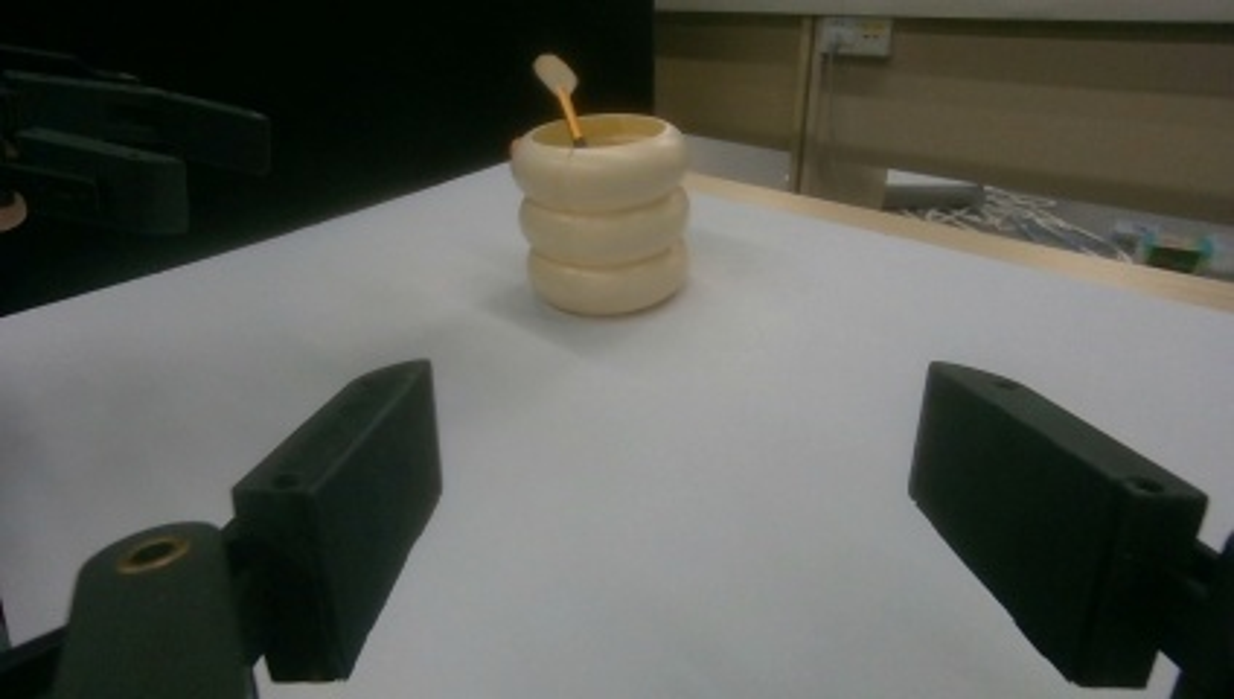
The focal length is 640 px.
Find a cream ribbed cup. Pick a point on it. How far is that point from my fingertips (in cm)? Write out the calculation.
Where the fingertips would meet: at (666, 386), depth ≈ 11.2 cm
Cream ribbed cup: at (600, 214), depth ≈ 34.1 cm
Ahead = object depth − fingertip depth = 34.1 − 11.2 = 22.9 cm
Right of the fingertips ≈ -1.7 cm
Down from the fingertips ≈ -7.9 cm
Distance = √(ahead² + right² + down²) = √(22.9² + (-1.7)² + (-7.9)²) = 24.3 cm
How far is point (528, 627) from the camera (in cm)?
20.8
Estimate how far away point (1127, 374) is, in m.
0.303
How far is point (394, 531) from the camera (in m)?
0.086
